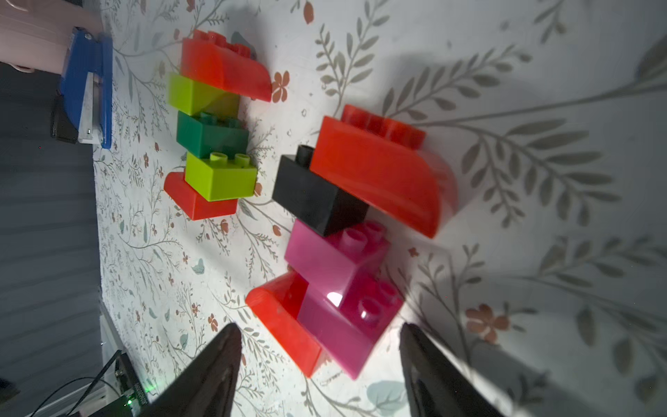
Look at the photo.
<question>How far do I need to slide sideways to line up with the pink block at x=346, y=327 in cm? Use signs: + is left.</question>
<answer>-0.8</answer>
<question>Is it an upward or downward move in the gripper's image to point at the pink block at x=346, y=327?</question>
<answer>up</answer>
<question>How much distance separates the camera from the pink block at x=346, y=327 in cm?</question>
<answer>8.7</answer>
